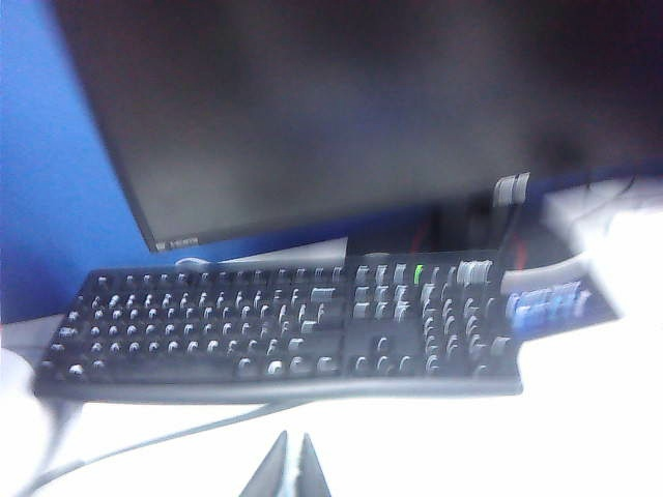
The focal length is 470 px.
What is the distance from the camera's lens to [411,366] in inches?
16.01

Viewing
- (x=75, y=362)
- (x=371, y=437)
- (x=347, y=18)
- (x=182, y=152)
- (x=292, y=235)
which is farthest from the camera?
(x=292, y=235)

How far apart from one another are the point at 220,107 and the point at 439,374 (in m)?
0.27

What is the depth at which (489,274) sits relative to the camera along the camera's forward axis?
0.47 metres

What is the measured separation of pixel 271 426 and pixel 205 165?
22.9 centimetres

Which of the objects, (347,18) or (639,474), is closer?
(347,18)

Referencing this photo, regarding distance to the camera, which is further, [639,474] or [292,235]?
[292,235]

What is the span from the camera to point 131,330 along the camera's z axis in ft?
1.53

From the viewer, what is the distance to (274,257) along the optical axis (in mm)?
576

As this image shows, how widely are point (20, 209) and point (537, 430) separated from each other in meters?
0.53

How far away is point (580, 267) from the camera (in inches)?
20.49

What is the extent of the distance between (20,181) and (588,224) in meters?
0.63

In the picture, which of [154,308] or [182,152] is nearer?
[182,152]

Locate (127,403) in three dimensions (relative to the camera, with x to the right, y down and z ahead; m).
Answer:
(-0.195, 0.141, 0.434)

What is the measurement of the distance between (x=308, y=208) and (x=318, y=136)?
0.224ft

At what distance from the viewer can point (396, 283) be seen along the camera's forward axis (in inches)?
18.59

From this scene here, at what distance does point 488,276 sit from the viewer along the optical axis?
0.47m

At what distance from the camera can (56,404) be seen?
448 millimetres

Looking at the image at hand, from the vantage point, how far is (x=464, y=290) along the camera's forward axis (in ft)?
1.50

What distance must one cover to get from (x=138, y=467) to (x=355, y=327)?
21.7 cm

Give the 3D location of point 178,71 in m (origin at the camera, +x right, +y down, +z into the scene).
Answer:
(-0.102, -0.112, 0.297)

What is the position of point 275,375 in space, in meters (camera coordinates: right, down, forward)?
(-0.058, 0.111, 0.416)

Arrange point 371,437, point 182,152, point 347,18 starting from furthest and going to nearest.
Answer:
point 371,437 > point 182,152 > point 347,18
